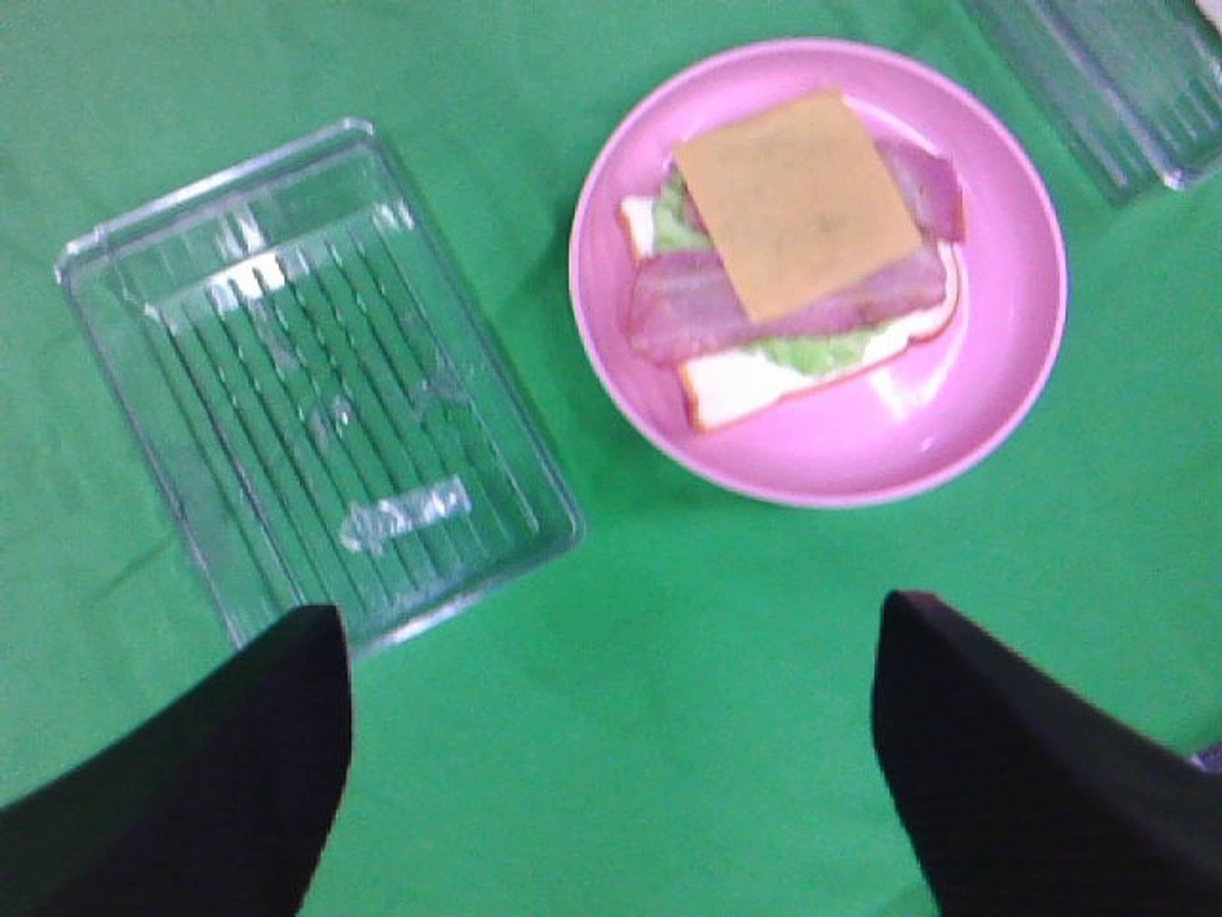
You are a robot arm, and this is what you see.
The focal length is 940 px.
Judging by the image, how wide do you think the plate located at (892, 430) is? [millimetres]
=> 210
